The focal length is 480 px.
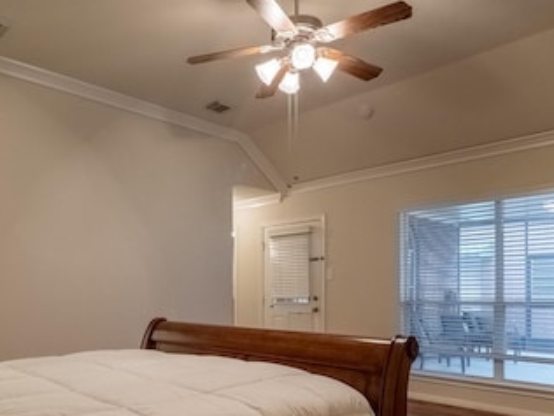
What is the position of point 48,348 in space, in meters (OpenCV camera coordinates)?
(-1.85, 1.12, 3.48)

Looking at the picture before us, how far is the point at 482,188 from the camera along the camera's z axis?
4997 mm

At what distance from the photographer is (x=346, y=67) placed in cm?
309

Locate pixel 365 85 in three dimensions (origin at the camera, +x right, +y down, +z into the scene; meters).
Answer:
(0.73, -1.05, 4.65)

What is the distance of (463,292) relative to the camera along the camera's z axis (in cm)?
506

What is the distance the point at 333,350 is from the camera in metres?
1.86

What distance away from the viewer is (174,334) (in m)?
2.62

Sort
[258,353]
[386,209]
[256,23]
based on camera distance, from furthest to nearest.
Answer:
[386,209], [256,23], [258,353]

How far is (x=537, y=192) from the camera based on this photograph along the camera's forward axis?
4695 mm

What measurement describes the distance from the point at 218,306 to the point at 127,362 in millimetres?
3031

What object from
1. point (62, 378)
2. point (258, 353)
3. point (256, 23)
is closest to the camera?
point (62, 378)

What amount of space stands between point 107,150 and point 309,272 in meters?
3.00

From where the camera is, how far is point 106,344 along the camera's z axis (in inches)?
153

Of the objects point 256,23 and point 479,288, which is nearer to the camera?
point 256,23

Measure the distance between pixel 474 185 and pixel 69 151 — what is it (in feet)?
12.4

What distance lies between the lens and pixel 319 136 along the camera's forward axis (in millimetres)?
5449

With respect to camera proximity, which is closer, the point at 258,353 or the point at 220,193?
the point at 258,353

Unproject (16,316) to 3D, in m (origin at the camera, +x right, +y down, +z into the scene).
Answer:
(-2.02, 0.83, 3.34)

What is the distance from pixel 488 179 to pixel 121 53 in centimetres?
351

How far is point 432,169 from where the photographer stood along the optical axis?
5.29 meters

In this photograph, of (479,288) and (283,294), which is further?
(283,294)

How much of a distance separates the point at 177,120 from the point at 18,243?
209 centimetres

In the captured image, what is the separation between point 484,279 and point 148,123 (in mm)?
3578
